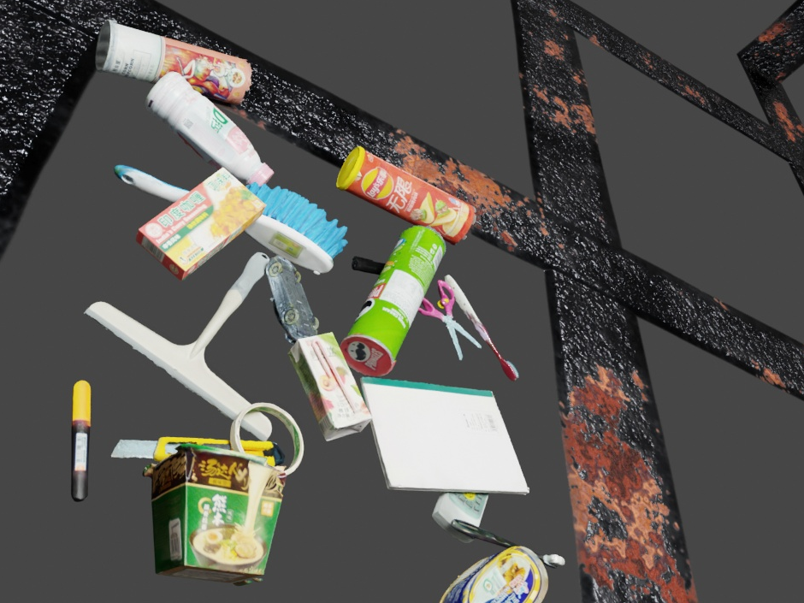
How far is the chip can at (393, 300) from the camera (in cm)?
105.1
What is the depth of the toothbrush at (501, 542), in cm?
93.6
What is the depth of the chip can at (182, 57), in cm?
113.1
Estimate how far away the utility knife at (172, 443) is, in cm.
82.5
